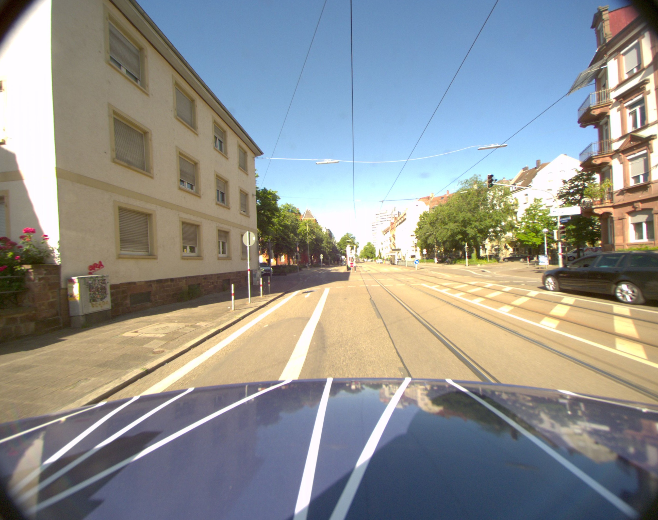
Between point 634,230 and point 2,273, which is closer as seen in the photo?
point 2,273

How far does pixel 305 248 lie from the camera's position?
57.2m

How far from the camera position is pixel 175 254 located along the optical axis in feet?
31.4

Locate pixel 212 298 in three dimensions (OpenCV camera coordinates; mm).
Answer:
(-5698, 1749, 11167)

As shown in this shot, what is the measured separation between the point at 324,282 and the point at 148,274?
1208cm

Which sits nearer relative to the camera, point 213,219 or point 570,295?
point 570,295

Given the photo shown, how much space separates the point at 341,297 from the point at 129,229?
8.61 metres

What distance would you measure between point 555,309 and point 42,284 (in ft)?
45.5

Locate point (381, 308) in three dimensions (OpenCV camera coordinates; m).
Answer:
(1.81, 1.62, 8.25)

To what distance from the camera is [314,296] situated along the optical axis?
1177cm

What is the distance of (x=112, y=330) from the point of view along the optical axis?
6113mm

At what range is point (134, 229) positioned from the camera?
26.2 ft

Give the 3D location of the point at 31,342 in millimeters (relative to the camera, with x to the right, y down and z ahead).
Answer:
(-6715, 1794, 5190)

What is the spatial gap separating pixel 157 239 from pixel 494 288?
15432 millimetres

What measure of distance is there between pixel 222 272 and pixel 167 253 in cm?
385

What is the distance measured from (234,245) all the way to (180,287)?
5139mm

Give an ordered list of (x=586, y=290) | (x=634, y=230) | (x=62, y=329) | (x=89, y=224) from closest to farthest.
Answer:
(x=62, y=329) < (x=89, y=224) < (x=586, y=290) < (x=634, y=230)

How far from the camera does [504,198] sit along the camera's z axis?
3442 cm

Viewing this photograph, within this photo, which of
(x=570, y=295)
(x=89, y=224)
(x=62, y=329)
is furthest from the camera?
(x=570, y=295)

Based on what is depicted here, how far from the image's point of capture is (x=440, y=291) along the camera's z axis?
1169cm

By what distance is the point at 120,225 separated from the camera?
7.50 meters

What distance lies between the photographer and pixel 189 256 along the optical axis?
10.7 m

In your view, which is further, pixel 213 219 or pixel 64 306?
pixel 213 219
